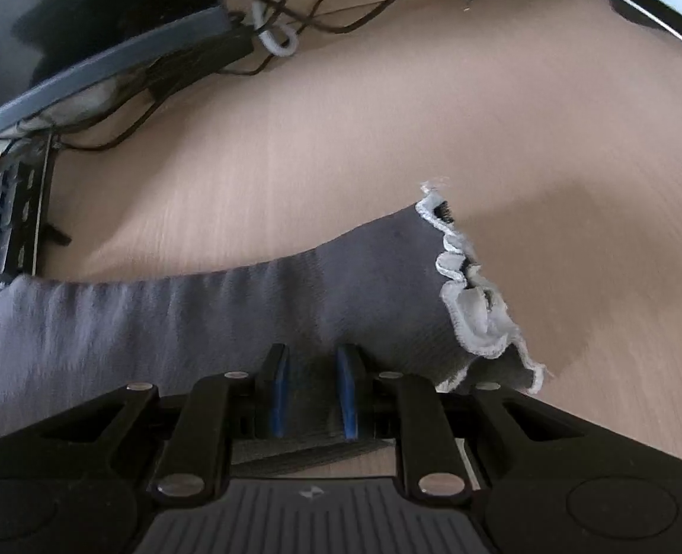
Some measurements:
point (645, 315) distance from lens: 15.8 cm
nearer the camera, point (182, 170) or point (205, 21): point (205, 21)
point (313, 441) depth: 13.6 cm
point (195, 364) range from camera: 16.1 cm
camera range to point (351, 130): 26.9 cm
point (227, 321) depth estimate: 16.8 cm
